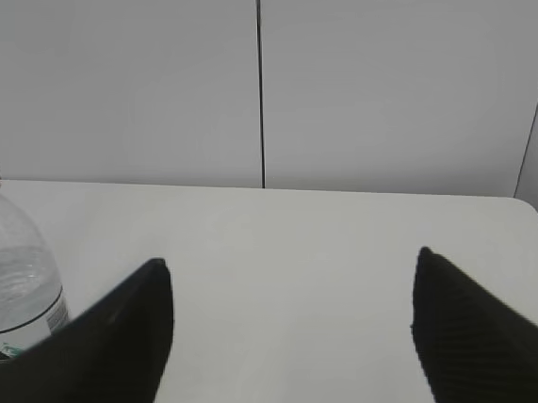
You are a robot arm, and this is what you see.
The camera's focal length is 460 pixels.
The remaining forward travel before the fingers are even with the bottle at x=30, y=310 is 0.137 m.
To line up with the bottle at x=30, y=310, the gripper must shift left.
